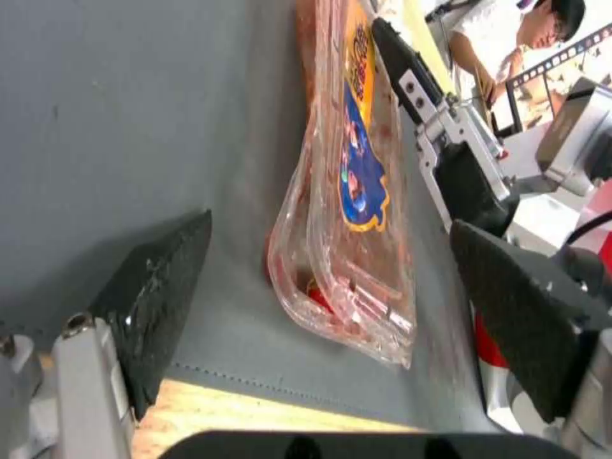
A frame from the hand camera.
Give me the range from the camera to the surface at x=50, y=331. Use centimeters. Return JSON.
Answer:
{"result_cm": 8.3}
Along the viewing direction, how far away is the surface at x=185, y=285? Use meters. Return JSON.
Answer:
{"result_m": 0.101}
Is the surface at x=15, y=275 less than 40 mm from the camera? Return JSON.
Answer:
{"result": false}
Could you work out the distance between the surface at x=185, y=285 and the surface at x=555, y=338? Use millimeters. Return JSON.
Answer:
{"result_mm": 105}
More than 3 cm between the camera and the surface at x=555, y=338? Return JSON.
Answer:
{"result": true}
